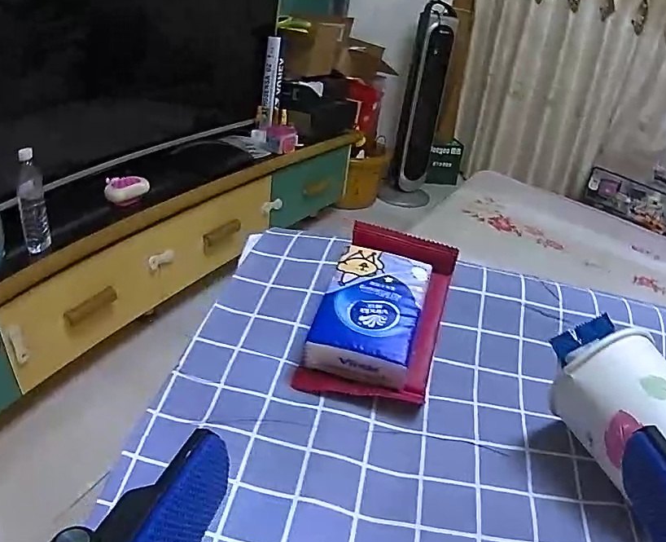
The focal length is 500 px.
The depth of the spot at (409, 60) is 7.2 ft.
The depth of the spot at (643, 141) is 7.4 ft.
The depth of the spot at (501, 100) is 8.3 ft.
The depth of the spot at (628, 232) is 6.3 ft.
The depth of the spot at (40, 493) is 2.9 ft.
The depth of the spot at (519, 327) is 0.9 ft.
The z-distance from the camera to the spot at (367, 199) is 7.2 ft.
